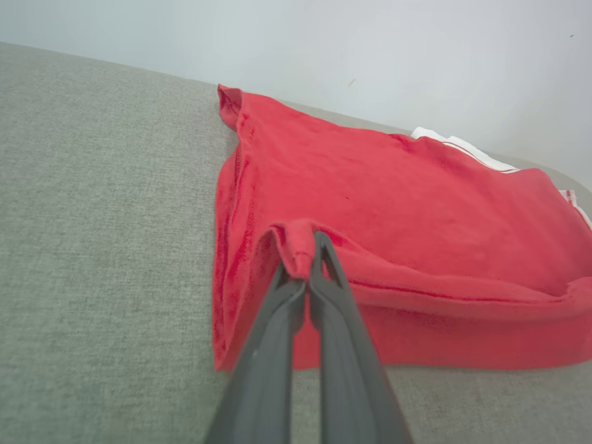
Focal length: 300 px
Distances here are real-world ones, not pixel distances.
Going straight from point x=149, y=346 to point x=24, y=135 covers 16.3 cm.
Between point x=24, y=135 and point x=442, y=82, the lens is nearest to point x=24, y=135.
The depth of point x=443, y=401 is 14.9 cm.
Point x=383, y=204 is at a depth of 25.0 cm.
Looking through the camera, point x=419, y=197 is about 27.7 cm away.
The camera's distance to point x=423, y=96 comes out to 56.2 cm.
